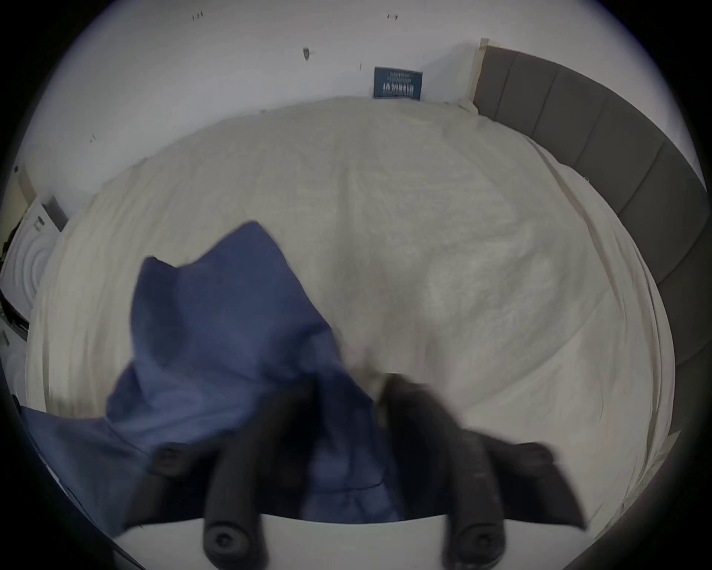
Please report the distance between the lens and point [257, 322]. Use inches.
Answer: 4.5 in
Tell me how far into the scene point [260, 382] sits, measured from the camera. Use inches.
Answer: 4.0 in
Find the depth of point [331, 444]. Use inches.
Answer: 3.4 in
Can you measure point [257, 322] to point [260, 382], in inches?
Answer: 1.4 in
